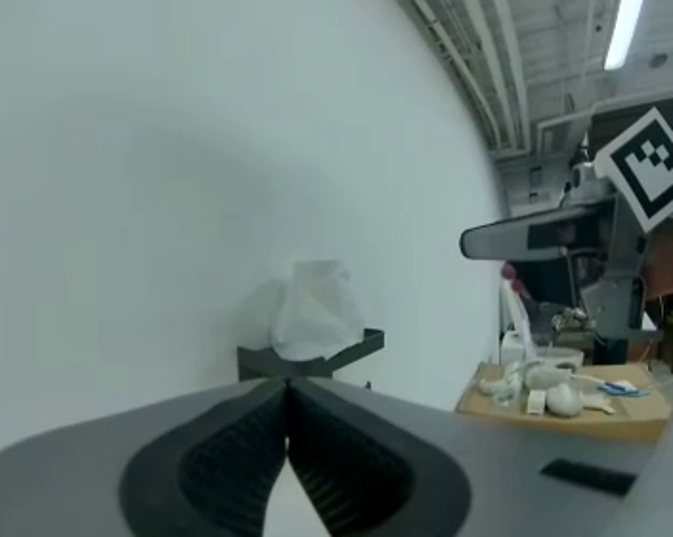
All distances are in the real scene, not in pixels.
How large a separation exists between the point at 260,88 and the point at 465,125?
1.989 meters

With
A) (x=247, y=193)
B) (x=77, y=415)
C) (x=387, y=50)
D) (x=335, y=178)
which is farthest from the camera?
(x=387, y=50)

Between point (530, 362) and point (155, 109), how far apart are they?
167.1cm

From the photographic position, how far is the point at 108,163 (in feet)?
0.618

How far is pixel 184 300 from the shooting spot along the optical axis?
0.248 meters

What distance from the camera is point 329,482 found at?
88mm

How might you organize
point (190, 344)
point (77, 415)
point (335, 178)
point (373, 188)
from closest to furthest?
point (77, 415), point (190, 344), point (335, 178), point (373, 188)

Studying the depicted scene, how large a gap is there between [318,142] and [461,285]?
93.2cm

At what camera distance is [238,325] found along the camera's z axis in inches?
11.73

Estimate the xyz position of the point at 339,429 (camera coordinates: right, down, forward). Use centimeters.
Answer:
(0.2, 4.9, 8.4)

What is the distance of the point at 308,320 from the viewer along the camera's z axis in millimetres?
309

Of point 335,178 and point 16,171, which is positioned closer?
point 16,171

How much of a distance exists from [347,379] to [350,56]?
66.9cm

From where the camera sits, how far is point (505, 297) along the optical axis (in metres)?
2.279

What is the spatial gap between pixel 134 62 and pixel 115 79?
0.104 ft

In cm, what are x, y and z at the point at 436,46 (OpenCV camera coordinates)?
(72.1, -143.2, 159.1)

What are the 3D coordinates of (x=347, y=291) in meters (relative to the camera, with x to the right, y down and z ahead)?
(0.012, 0.027, 0.339)

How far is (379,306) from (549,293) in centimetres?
33.0

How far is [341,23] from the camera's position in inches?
21.71

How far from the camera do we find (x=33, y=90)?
5.04 inches

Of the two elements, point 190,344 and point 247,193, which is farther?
point 247,193

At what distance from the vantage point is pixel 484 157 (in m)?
2.597

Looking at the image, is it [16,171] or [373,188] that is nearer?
[16,171]
